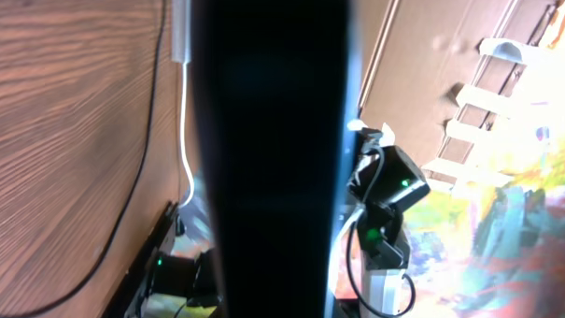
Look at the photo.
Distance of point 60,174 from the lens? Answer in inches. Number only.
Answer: 10.4
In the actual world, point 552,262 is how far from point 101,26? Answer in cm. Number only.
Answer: 174.1
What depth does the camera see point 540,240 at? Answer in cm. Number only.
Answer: 121.4
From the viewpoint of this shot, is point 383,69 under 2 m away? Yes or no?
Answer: Yes.
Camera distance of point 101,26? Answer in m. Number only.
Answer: 0.283
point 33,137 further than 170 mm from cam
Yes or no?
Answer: Yes.
